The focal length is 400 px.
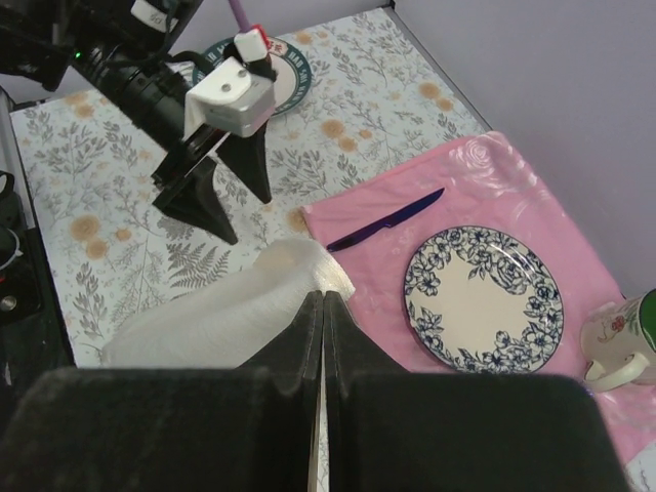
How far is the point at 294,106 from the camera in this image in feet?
2.15

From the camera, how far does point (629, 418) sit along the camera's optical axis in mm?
496

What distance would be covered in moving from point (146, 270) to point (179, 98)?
289 mm

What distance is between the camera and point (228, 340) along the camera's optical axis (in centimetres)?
18.2

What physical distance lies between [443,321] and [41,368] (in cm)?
50.4

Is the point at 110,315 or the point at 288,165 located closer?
the point at 110,315

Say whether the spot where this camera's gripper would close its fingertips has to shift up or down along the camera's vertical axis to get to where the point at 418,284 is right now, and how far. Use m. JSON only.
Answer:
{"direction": "down", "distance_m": 0.027}

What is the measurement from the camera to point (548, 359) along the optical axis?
50.4 cm

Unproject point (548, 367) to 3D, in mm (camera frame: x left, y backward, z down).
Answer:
(-286, -519, 152)

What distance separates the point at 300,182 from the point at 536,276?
1.204 feet

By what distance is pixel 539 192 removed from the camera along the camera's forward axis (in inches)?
23.74

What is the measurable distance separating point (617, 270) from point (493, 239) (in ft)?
0.66

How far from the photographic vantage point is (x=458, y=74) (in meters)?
0.74

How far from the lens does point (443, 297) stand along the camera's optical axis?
1.791 feet

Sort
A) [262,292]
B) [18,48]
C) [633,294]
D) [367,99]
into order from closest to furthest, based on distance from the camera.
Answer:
[262,292], [18,48], [633,294], [367,99]

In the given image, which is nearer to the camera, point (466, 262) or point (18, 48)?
point (18, 48)

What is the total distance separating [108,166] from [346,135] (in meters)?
0.38

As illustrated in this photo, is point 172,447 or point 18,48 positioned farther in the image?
point 18,48

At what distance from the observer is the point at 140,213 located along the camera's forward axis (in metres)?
0.58

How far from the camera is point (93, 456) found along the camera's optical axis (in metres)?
0.03

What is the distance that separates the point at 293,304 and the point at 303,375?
0.09 meters

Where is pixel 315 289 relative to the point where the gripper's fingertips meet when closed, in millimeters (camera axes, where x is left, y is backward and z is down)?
(4, -3, -4)

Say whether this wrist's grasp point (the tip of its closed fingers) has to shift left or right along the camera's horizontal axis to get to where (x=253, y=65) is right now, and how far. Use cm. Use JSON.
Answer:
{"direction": "left", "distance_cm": 5.3}

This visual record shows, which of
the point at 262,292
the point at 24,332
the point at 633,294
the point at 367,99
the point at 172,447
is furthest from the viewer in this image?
the point at 367,99

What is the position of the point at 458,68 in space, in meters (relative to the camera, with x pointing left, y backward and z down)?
(-0.239, -0.734, -0.335)

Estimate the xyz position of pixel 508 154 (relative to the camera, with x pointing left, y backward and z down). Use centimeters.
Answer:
(-28.3, -62.7, -15.1)

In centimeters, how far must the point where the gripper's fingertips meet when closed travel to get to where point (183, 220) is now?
28.4
